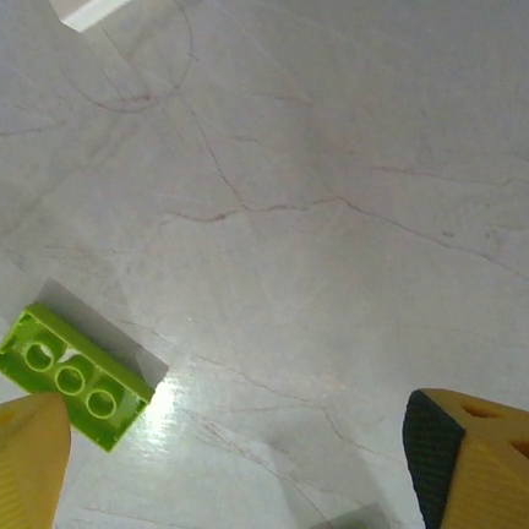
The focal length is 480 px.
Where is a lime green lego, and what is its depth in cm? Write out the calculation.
Pixel: (43, 354)
Opposite edges: (11, 330), (133, 421)
Apparent size = sqrt((133 - 11)**2 + (421 - 330)**2) = 152 px
Real size ~ 6.3 cm
Depth = focal length * real size / apparent size = 480 * 6.3 / 152 = 19.9 cm
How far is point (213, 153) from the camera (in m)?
0.19
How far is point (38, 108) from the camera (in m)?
0.19
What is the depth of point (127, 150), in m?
0.19
